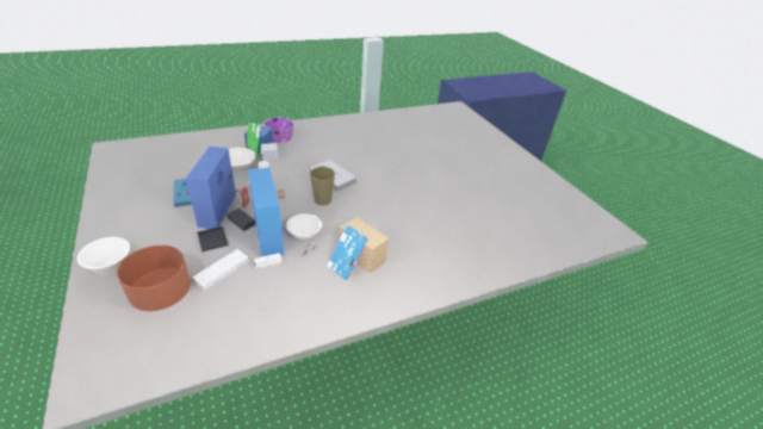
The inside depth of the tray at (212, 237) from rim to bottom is 0.9 cm.
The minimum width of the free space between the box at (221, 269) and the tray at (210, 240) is 4.3 cm.
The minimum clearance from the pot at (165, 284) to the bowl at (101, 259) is 2.5 cm.
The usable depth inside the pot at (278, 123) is 5.4 cm.
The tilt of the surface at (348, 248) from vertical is 34 deg.
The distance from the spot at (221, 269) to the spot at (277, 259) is 13.6 cm.
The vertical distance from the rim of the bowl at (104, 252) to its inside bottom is 5.1 cm.
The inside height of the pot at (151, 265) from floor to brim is 7.5 cm.
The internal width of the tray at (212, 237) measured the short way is 6.3 cm.
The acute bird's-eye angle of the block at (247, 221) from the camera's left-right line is 41 deg.
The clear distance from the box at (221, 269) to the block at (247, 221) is 8.8 cm.
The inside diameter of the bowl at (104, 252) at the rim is 9.7 cm.
